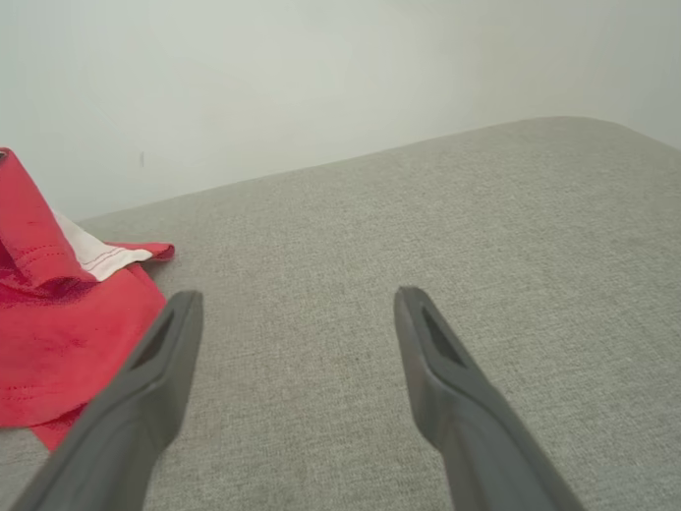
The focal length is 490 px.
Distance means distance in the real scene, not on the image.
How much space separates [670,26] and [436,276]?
55.6 cm

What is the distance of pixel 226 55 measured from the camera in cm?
54.2

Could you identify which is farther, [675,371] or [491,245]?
[491,245]

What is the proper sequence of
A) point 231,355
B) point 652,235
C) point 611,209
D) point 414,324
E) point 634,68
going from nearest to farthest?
point 414,324, point 231,355, point 652,235, point 611,209, point 634,68

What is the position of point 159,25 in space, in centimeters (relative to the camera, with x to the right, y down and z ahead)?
(-19.3, -24.7, 51.8)

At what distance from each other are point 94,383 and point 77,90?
18.18 inches

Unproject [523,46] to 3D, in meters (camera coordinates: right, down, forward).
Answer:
(0.214, -0.244, 0.585)

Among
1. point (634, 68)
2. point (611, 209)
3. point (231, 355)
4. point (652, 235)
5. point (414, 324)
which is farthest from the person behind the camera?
point (634, 68)

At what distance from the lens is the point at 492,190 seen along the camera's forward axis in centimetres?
34.1

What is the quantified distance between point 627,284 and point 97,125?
0.553 metres

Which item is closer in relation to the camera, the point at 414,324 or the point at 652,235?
the point at 414,324

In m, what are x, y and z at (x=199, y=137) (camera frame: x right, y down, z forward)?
(-0.168, -0.142, 0.577)

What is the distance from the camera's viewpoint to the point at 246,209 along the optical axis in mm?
374

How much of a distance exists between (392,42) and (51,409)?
512mm

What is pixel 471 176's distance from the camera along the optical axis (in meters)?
0.365

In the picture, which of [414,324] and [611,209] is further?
[611,209]

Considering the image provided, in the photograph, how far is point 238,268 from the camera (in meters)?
0.293

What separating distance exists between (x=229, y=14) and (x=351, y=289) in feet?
1.320

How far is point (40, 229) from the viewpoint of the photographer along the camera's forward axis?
238 millimetres

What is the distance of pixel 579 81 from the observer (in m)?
0.613

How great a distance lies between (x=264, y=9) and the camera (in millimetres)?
527

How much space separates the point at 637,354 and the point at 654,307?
35mm

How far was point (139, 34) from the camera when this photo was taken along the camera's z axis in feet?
1.704
